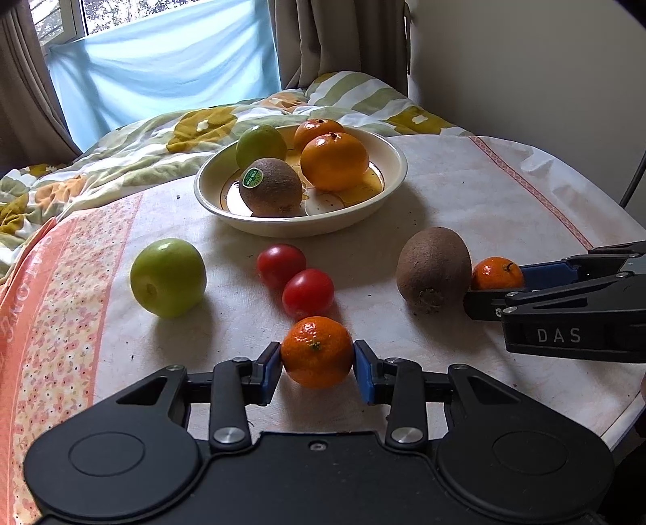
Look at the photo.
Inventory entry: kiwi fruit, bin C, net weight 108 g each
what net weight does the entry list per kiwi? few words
108 g each
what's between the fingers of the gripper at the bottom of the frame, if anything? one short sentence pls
A small orange citrus fruit, like a mandarin, is between its fingers.
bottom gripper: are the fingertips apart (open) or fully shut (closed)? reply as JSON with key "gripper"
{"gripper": "open"}
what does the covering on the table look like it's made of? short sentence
It seems to be made of woven fabric.
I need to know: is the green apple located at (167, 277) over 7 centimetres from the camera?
yes
